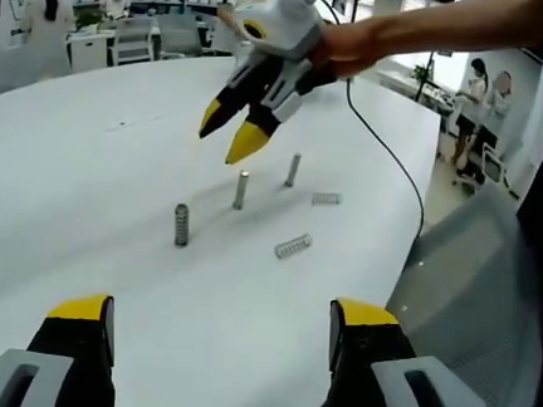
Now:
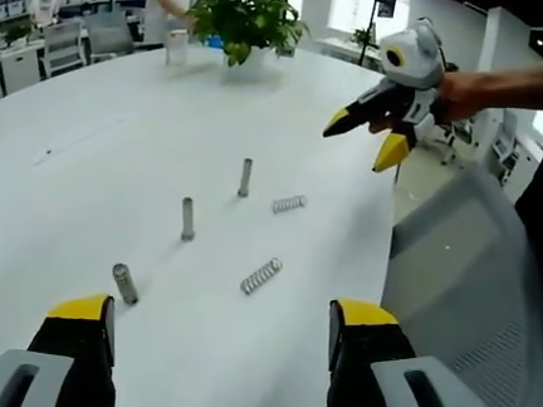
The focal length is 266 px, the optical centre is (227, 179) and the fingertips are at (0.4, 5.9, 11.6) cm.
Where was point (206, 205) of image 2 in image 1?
[256, 188]
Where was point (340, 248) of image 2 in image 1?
[364, 241]
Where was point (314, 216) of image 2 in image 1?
[347, 212]
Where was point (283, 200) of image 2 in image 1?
[322, 194]
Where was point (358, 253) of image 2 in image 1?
[379, 251]
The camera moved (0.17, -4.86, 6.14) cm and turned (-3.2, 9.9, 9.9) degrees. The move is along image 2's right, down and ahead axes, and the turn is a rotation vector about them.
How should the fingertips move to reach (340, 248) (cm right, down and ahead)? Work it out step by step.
In image 1: (364, 241)
Lens distortion: significant, but it mostly cancels in the depth
Corrected for the turn = (364, 241) rotated by (3.2, -9.9, -9.9) degrees = (316, 203)
Parallax in y = 203 - 248 = -45 px
Pixels from centre = 203 - 179 = 24 px
Depth = (focal length · move down - pixels from centre · move ahead) / parallax = (266 · (-4.86) - 24 · 6.14) / (-45) = (-1292.76 - 147.36) / (-45) = -1440.12 / (-45) = 32.0 cm
Right of the camera ≈ 14.8 cm
Down from the camera ≈ 9.1 cm
Offset = (right, down, depth) - fingertips = (14.8, 9.1, 32.0) - (0.4, 5.9, 11.6) = (14.4, 3.2, 20.4) cm
Is that point where the fingertips would close? no
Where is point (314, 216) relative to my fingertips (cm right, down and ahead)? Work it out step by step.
In image 1: (347, 212)
Lens distortion: small
Corrected for the turn = (347, 212) rotated by (3.2, -9.9, -9.9) degrees = (297, 180)
Parallax in y = 180 - 216 = -36 px
Pixels from centre = 180 - 179 = 1 px
Depth = (focal length · move down - pixels from centre · move ahead) / parallax = (266 · (-4.86) - 1 · 6.14) / (-36) = (-1292.76 - 6.14) / (-36) = -1298.9 / (-36) = 36.1 cm
Right of the camera ≈ 12.4 cm
Down from the camera ≈ 5.3 cm
Offset = (right, down, depth) - fingertips = (12.4, 5.3, 36.1) - (0.4, 5.9, 11.6) = (12.0, -0.6, 24.5) cm
Is that point where the fingertips would close? no
